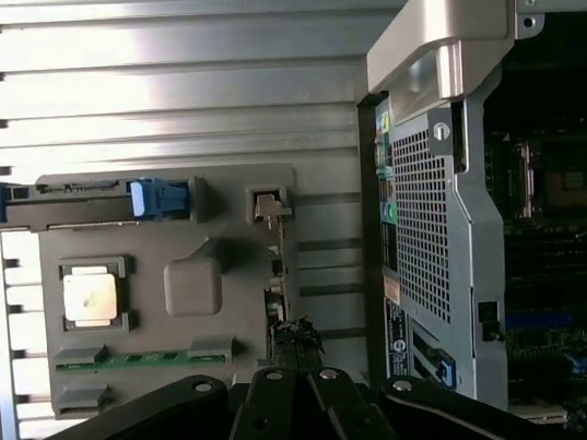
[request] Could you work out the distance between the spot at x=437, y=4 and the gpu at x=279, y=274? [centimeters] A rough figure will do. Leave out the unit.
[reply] 18
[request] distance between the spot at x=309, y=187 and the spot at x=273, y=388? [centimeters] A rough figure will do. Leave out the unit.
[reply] 28
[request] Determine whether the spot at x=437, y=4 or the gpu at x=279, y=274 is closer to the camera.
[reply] spot at x=437, y=4
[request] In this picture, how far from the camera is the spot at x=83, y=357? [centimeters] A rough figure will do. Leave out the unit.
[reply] 33
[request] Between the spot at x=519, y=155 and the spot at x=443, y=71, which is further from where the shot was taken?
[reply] spot at x=519, y=155
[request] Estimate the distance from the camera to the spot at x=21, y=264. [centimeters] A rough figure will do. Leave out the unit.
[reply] 36
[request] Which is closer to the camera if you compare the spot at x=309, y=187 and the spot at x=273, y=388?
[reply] spot at x=273, y=388
